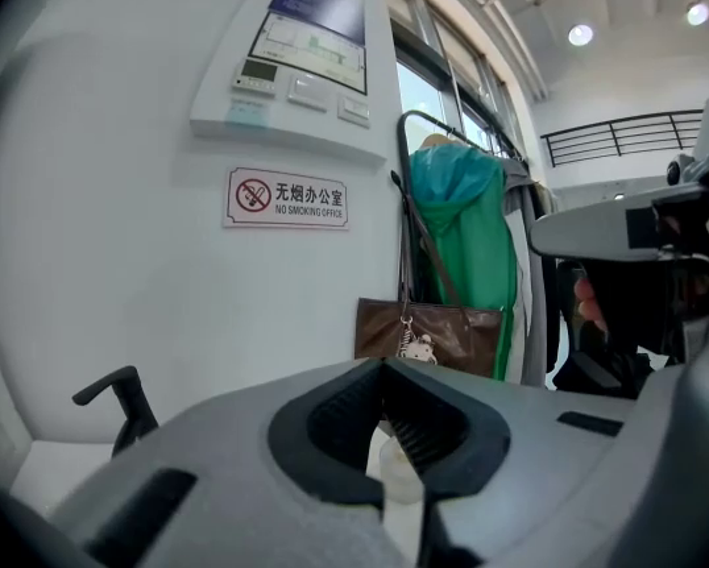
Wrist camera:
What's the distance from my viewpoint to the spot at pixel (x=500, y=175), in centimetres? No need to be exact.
Roughly 40 cm.
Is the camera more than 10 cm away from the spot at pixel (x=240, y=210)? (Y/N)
Y
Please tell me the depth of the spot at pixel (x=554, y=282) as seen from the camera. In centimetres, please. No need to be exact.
I'd say 43 cm.
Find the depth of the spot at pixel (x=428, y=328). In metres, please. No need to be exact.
About 0.43 m.
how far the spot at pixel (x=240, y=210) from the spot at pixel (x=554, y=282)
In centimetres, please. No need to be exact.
I get 82 cm.
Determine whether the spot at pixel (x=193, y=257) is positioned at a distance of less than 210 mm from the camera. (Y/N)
N
